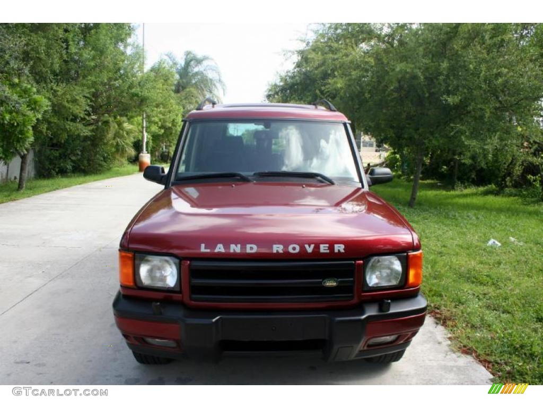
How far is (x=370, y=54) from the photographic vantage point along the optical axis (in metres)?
12.6

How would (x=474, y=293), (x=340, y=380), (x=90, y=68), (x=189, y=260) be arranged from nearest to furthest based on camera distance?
(x=189, y=260) < (x=340, y=380) < (x=474, y=293) < (x=90, y=68)

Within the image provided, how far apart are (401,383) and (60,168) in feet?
66.5

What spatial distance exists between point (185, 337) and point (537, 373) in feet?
8.10

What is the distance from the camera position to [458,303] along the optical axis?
16.5 feet

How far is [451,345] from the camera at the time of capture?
4062mm

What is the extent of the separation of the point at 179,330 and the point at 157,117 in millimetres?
30295

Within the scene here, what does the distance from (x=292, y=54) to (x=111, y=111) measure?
1051 centimetres

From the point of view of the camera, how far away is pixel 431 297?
5.21m

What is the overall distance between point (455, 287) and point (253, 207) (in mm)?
3175

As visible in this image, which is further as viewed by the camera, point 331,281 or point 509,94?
point 509,94

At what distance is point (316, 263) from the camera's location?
2.86 m

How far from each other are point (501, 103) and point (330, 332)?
9937 millimetres

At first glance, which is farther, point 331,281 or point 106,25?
point 106,25

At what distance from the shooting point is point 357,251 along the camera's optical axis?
288 cm

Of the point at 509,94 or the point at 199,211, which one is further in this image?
the point at 509,94

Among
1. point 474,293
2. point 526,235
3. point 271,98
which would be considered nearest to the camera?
point 474,293

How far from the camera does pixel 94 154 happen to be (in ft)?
74.2

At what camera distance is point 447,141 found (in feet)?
38.0

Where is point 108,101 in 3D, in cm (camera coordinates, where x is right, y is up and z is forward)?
(-585, 369, 1834)

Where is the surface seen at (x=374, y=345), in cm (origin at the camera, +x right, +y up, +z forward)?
(61, -83, 300)

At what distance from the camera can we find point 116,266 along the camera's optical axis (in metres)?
6.44

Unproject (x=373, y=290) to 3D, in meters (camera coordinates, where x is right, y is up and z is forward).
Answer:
(0.59, -0.50, 2.96)
